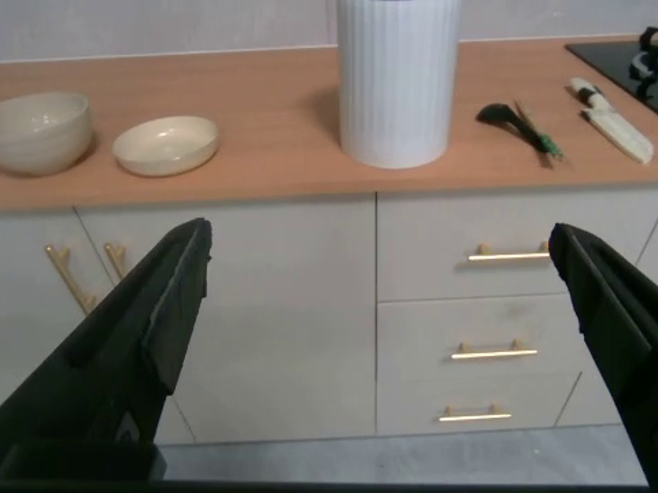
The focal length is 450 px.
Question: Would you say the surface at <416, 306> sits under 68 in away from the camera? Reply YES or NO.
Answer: YES

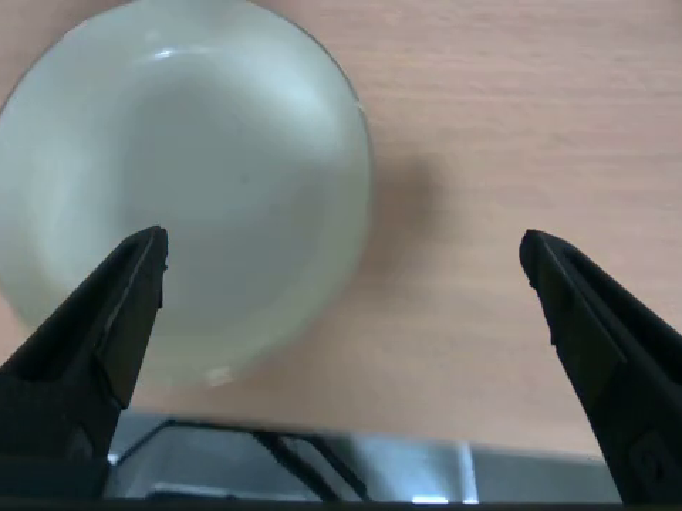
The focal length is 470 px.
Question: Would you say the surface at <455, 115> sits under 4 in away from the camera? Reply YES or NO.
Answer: NO

